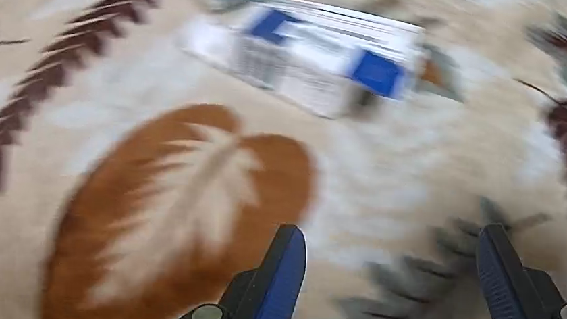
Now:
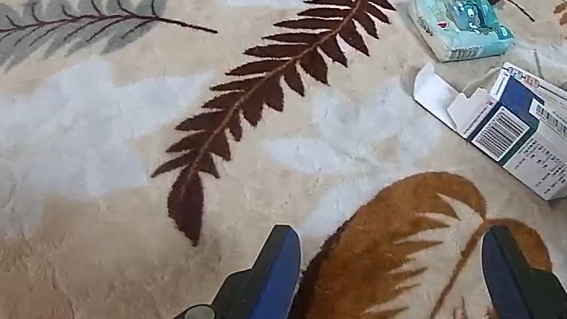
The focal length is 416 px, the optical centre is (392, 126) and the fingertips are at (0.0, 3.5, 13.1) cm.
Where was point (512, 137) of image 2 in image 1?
[268, 61]
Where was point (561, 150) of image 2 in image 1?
[319, 63]
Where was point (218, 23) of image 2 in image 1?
[31, 33]
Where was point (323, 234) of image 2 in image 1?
[78, 171]
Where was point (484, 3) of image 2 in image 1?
out of view
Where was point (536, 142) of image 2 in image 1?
[291, 60]
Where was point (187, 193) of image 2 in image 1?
out of view
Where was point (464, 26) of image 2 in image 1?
out of view
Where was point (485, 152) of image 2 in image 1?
[248, 80]
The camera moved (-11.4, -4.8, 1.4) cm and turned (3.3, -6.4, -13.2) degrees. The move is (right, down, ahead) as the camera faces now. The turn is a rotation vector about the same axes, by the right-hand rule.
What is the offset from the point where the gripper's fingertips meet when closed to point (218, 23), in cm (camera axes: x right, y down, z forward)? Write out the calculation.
Match in image 1: (31, 33)
Lens distortion: too large to triangulate
Depth ≈ 22.1 cm
Right of the camera ≈ -10.1 cm
Down from the camera ≈ -5.9 cm
Offset = (right, down, depth) − fingertips = (-10.1, -5.9, 22.1) − (0.0, 3.5, 13.1) = (-10.1, -9.4, 9.0) cm
Between the fingers? no
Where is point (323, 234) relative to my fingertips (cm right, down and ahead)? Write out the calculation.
Match in image 1: (78, 171)
Lens distortion: too large to triangulate
Depth ≈ 17.4 cm
Right of the camera ≈ -3.0 cm
Down from the camera ≈ 4.7 cm
Offset = (right, down, depth) − fingertips = (-3.0, 4.7, 17.4) − (0.0, 3.5, 13.1) = (-3.0, 1.2, 4.3) cm
Between the fingers? no
